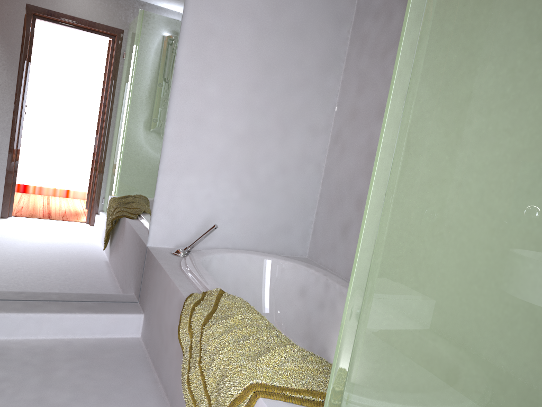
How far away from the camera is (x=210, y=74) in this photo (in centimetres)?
260

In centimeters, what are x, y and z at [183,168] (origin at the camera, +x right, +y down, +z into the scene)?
(-49, -20, 263)

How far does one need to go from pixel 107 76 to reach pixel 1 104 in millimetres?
498

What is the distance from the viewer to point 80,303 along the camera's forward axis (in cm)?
247

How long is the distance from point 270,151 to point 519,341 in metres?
2.24

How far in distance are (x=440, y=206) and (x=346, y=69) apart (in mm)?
2248

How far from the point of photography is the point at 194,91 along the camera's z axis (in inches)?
101

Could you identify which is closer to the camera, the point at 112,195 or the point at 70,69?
the point at 70,69

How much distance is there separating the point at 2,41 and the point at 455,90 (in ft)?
6.86

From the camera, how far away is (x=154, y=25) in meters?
2.41

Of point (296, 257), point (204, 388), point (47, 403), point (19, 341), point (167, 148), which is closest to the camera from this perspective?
point (204, 388)

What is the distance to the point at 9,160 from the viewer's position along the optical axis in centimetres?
223

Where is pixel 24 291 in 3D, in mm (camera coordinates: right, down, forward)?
(-1242, 442, 2367)

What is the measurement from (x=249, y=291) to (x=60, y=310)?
1.00 meters

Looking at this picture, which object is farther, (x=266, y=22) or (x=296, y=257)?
(x=296, y=257)

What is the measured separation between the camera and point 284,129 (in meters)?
2.85

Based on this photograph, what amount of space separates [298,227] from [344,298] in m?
0.76

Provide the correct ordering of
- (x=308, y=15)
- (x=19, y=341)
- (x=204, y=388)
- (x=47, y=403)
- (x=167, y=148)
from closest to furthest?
(x=204, y=388) → (x=47, y=403) → (x=19, y=341) → (x=167, y=148) → (x=308, y=15)

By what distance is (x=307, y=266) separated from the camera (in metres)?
2.69

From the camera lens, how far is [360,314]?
101 centimetres

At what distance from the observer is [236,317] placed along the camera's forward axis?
1.62m

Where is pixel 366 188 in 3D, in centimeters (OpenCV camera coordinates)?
(53, -8, 262)

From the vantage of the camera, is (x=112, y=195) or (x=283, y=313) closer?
(x=112, y=195)
